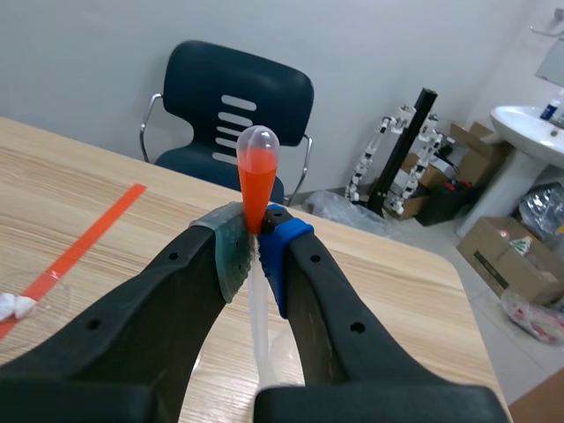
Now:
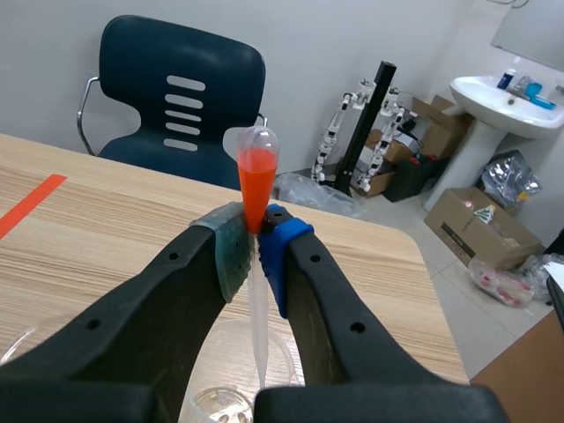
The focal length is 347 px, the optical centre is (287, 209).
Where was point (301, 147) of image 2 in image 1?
[338, 167]
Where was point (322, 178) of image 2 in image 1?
[356, 198]
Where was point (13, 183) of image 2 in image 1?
[105, 190]
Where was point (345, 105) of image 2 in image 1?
[383, 128]
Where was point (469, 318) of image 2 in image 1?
[499, 350]
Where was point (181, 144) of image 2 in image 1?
[227, 158]
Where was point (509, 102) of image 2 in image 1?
[552, 134]
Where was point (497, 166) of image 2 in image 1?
[536, 197]
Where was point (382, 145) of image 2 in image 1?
[417, 169]
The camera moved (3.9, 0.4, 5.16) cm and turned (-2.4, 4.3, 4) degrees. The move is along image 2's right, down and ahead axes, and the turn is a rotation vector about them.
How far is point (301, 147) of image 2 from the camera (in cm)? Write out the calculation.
Same point in image 1: (338, 167)
Lens distortion: small
Corrected for the turn = (338, 167) rotated by (2.4, -4.3, -4) degrees = (308, 150)
Parallax in x = 308 - 301 = 7 px, too small to triangulate
Estimated depth ≈ 176.9 cm
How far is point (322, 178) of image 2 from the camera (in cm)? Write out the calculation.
Same point in image 1: (356, 198)
Lens distortion: small
Corrected for the turn = (356, 198) rotated by (2.4, -4.3, -4) degrees = (328, 180)
Parallax in x = 328 - 322 = 6 px, too small to triangulate
Estimated depth ≈ 178.5 cm
